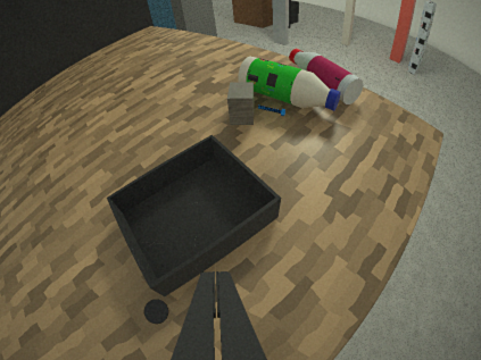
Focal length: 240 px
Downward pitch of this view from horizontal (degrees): 53°
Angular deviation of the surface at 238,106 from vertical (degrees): 0°
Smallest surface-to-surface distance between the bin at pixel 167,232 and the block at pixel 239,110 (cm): 6.1 centimeters
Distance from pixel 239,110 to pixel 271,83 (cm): 6.9 centimeters
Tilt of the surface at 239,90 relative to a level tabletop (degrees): 0°
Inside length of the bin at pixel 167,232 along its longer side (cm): 12.9 centimeters
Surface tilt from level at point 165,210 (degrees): 0°
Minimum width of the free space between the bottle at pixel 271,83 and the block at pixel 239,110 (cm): 2.0 centimeters
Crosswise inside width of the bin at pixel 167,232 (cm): 10.5 centimeters
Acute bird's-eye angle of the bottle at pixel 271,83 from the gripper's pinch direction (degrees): 40°
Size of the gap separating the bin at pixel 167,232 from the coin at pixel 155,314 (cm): 0.5 centimeters
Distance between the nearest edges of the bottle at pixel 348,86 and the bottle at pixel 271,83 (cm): 1.6 centimeters
